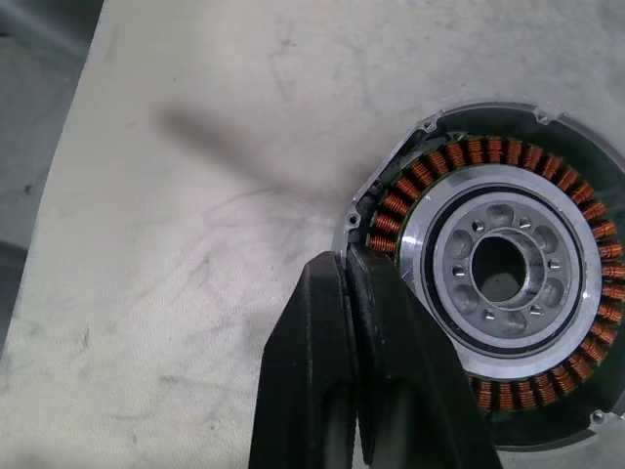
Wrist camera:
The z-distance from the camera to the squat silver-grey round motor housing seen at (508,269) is 11.0 centimetres.
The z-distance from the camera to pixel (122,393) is 11.4 centimetres.
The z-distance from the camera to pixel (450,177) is 10.6 centimetres.
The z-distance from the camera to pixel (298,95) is 13.2 centimetres.
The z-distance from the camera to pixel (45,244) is 11.7 centimetres.
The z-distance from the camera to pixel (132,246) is 12.0 centimetres.
